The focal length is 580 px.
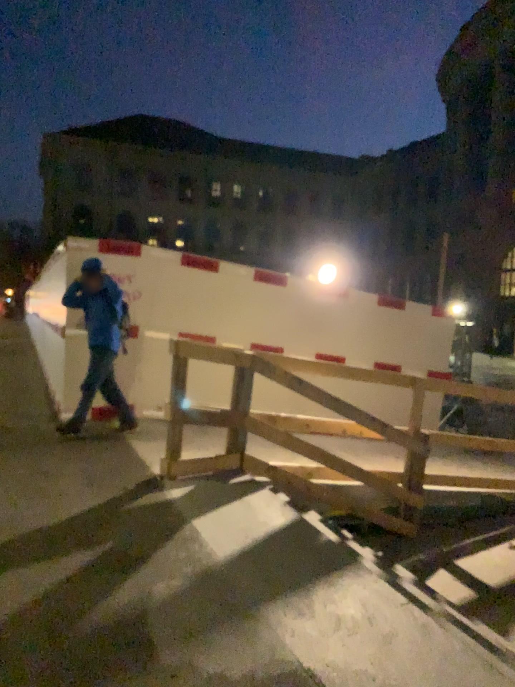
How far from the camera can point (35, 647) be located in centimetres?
227

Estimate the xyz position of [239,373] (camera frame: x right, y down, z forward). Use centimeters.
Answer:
(-14, 30, 470)

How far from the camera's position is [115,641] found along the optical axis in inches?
91.2

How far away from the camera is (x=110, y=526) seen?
11.4ft

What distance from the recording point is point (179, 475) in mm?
4492

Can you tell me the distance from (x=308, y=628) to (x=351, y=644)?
0.20m

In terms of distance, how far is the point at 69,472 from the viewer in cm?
454

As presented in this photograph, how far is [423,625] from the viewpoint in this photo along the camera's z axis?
97.4 inches

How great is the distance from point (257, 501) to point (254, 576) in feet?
3.51

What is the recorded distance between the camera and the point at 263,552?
314 cm

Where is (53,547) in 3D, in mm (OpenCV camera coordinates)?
(-1116, 1164, 3176)

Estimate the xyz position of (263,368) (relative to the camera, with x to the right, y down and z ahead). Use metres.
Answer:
(0.05, 0.26, 4.69)

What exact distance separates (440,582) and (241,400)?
2.07m

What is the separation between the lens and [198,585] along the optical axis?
2.78 metres

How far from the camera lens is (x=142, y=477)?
14.5ft
